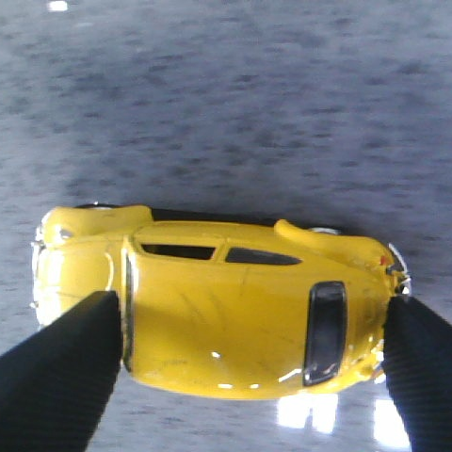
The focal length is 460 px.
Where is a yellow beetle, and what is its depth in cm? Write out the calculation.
Position in the image: (241, 308)
Endpoints: (34, 286), (384, 322)
Size in pixels = sqrt((384 - 34)^2 + (322 - 286)^2) = 352 px
Physical size ≈ 8.9 cm
Depth = focal length * physical size / size in pixels = 460 * 8.9 / 352 = 11.6 cm
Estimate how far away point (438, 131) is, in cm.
12.9
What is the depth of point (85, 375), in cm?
9.4
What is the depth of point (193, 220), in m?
0.138
